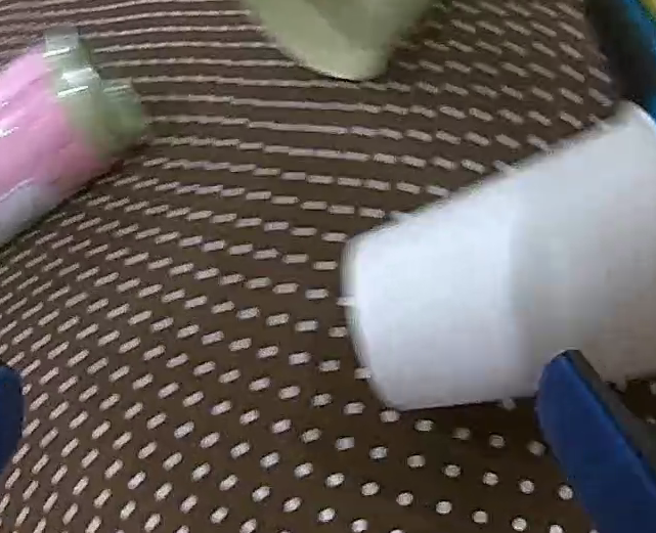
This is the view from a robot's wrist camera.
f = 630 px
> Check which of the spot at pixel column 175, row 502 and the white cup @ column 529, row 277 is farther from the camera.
The spot at pixel column 175, row 502.
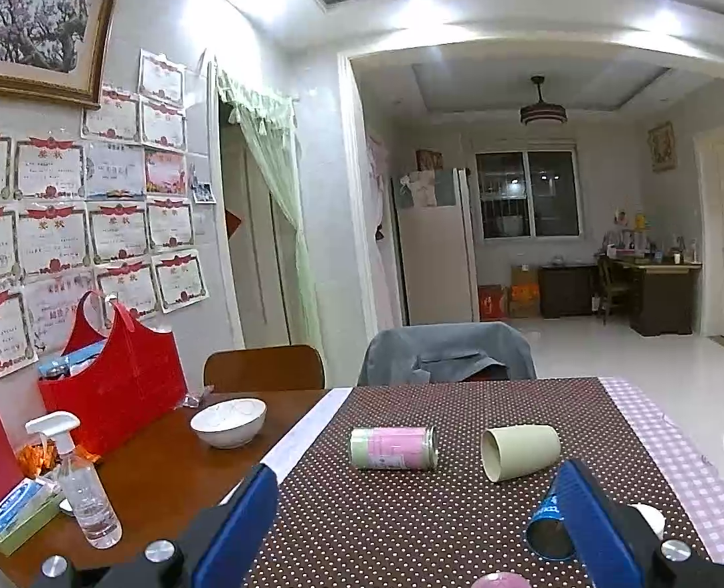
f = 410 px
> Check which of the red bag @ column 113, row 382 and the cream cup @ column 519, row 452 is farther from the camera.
The red bag.
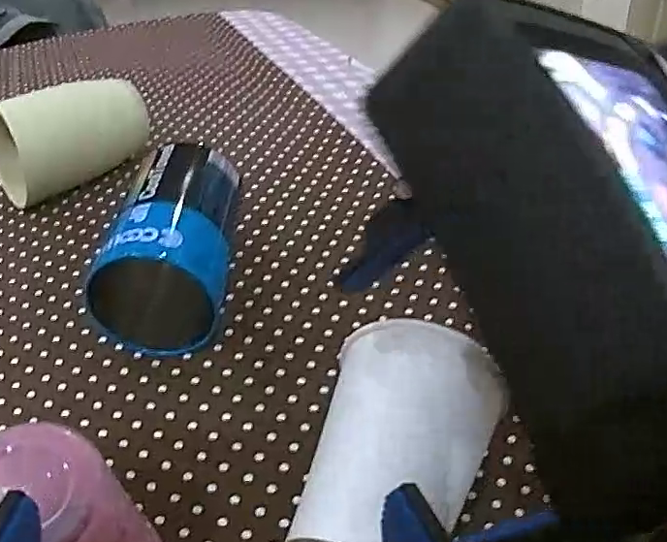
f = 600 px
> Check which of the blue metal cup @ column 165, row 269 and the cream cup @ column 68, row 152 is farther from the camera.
The cream cup.
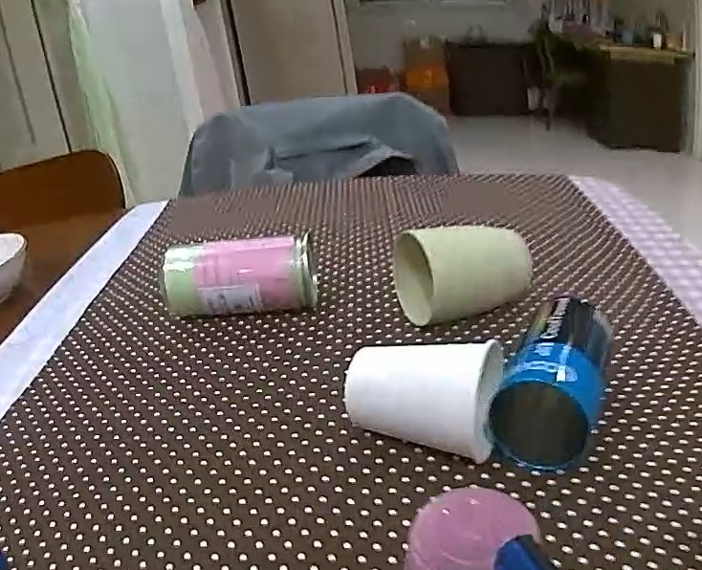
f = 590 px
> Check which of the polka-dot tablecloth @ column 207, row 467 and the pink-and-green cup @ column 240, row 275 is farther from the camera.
The pink-and-green cup.
